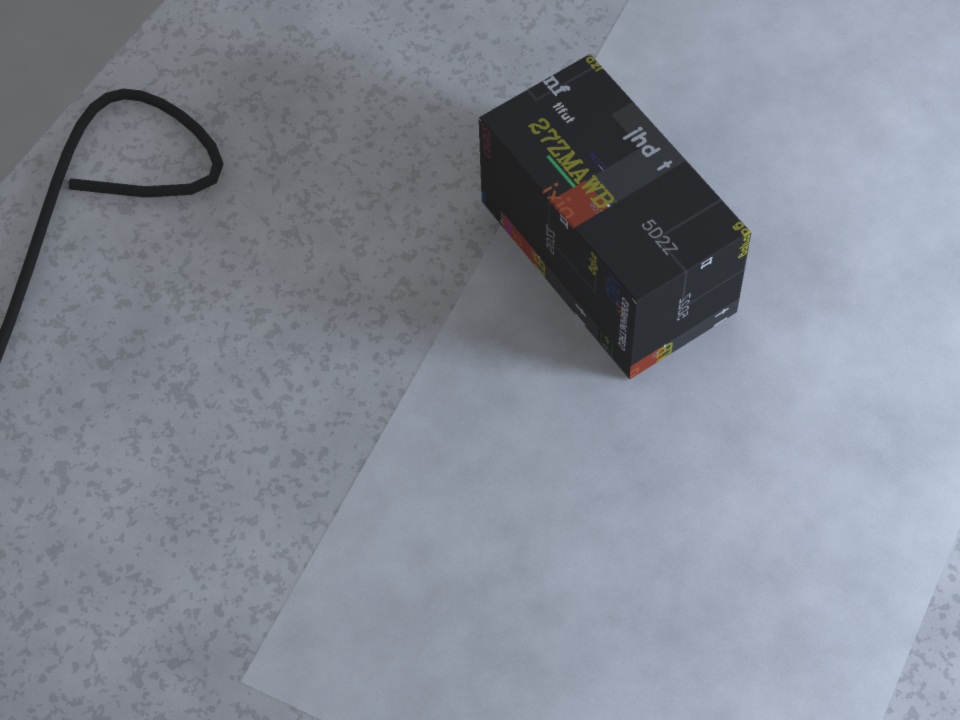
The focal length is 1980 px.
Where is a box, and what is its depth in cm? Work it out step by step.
Pixel: (612, 215)
Opposite edges: (516, 96), (709, 329)
Size in the image = √((709 − 516)² + (329 − 96)²) = 303 px
Actual size ≈ 14.7 cm
Distance from the camera = focal length × actual size / size in the image = 1980 × 14.7 / 303 = 96.1 cm
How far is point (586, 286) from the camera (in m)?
0.944
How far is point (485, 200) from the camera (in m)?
1.007
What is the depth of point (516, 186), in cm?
95.5
